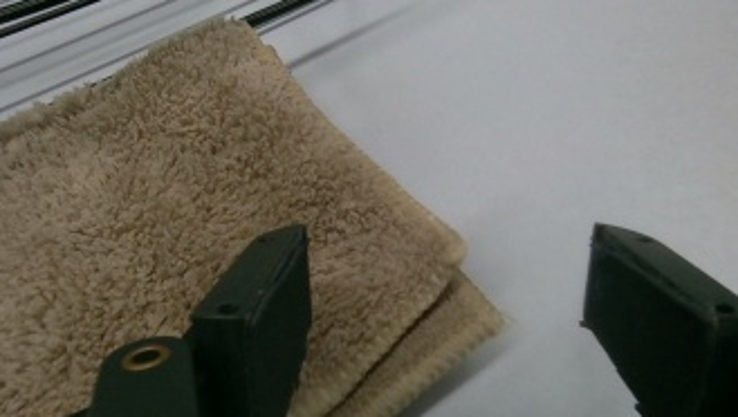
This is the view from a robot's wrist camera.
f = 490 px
the folded tan towel at pixel (149, 218)/the surface at (420, 175) farther from lens	the surface at (420, 175)
front-most of the surface at (400, 274), the surface at (342, 110)	the surface at (400, 274)
measured depth of the surface at (575, 115)	170 mm
farther one between the surface at (586, 310) and the surface at (676, 339)	the surface at (586, 310)
camera-to-surface at (398, 137) distance	167 mm
